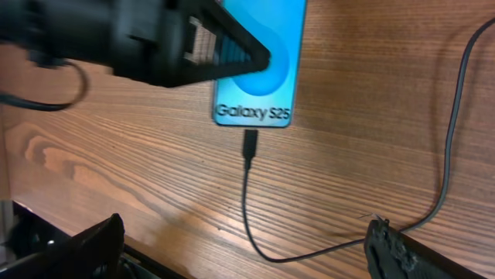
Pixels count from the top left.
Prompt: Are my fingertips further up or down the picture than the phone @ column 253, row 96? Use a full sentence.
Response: In the picture, the fingertips appear further down.

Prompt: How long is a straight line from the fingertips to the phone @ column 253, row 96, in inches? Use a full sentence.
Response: Measured from the fingertips, the phone @ column 253, row 96 is 5 in away.

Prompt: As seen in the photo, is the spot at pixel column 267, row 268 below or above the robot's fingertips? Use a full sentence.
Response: The spot at pixel column 267, row 268 appears below the robot's fingertips in the photo.

